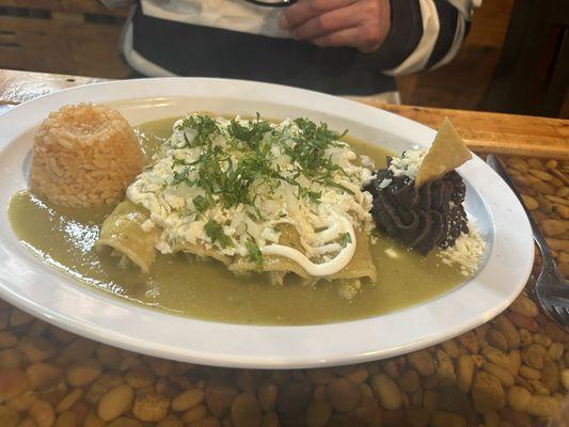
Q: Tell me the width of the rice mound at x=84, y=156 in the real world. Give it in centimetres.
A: around 7.0cm
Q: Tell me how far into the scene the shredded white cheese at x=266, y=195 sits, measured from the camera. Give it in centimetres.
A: around 49.9cm
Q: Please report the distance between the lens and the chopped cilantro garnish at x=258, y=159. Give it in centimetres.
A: around 51.2cm
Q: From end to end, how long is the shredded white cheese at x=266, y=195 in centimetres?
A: around 14.0cm
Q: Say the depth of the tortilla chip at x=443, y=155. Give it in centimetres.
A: around 49.9cm
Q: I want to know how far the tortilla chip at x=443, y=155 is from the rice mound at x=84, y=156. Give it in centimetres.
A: around 21.9cm
